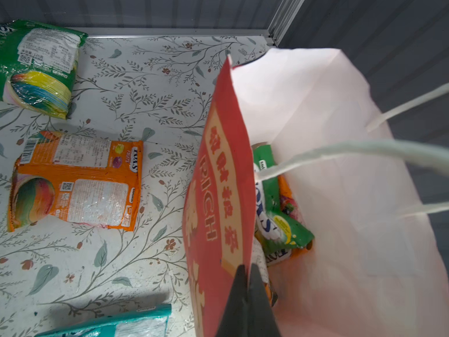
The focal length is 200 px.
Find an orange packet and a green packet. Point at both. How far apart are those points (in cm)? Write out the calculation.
Orange packet: pixel (76, 178), depth ≈ 26.5 cm
Green packet: pixel (24, 70), depth ≈ 27.0 cm
Difference across the image ≈ 15.9 cm
Depth difference = 27.0 - 26.5 = 0.5 cm
Straight-line distance = √(difference across the image² + depth difference²) = √(15.9² + 0.5²) = 15.9 cm
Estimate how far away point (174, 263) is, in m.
0.305
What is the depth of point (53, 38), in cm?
29.2
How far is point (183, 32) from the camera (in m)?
0.454
